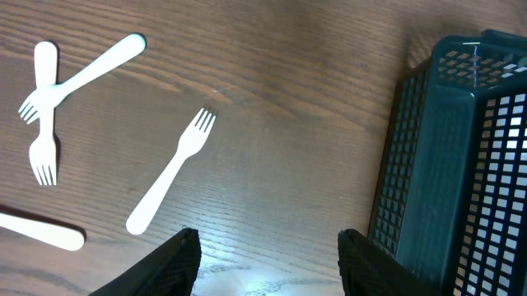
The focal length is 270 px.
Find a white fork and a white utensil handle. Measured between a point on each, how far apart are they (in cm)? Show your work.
White fork: pixel (194, 136), depth ≈ 30.5 cm
White utensil handle: pixel (137, 222), depth ≈ 30.1 cm
Difference across the image ≈ 11.7 cm
Depth difference = 30.5 − 30.1 = 0.4 cm
Distance = √(difference across the image² + depth difference²) = √(11.7² + 0.4²) = 11.7 cm
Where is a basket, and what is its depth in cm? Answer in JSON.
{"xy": [449, 216], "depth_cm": 31.9}
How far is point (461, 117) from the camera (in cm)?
32.0
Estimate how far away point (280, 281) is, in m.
0.31
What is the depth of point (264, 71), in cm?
31.4
